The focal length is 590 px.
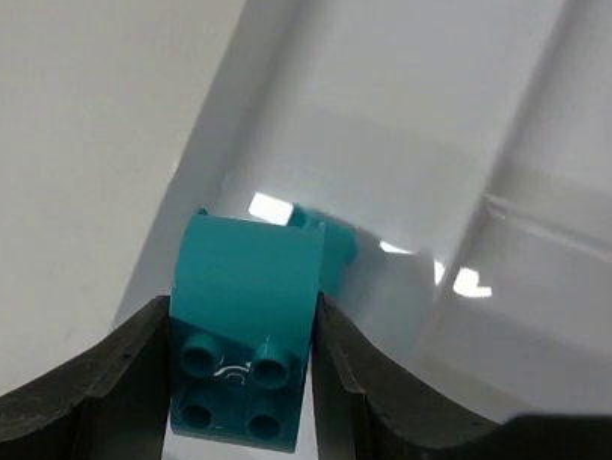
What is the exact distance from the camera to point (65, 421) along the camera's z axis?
7.0 centimetres

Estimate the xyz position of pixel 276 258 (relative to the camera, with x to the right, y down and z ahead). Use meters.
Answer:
(-0.007, 0.006, 0.131)

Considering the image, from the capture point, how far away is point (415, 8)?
245 millimetres

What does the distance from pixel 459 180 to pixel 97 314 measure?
181 millimetres

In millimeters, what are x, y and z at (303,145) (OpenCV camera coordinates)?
(-1, -36, 256)

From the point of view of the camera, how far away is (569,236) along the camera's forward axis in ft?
0.719

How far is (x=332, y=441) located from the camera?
0.092 m

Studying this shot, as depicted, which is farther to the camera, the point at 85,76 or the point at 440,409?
the point at 85,76

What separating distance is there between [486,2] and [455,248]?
97mm

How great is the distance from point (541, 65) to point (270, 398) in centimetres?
16.7

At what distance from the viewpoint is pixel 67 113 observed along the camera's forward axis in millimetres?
300

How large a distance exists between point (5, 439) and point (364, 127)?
20.8 centimetres

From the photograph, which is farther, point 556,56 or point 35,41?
point 35,41

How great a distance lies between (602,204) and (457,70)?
0.242 feet

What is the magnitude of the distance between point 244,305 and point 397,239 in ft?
0.412

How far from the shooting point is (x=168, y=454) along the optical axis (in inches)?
10.50

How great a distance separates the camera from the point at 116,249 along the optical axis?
28.4 cm

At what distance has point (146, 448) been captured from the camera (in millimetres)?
107

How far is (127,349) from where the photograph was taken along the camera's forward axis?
0.102m

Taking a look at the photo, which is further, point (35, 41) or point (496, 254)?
point (35, 41)

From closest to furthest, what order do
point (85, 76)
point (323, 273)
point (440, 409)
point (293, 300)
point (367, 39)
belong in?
point (440, 409)
point (293, 300)
point (323, 273)
point (367, 39)
point (85, 76)

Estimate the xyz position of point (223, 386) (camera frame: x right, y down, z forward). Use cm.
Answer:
(-1.8, 3.5, 12.9)

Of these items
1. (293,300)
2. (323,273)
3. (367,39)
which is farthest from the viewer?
(367,39)
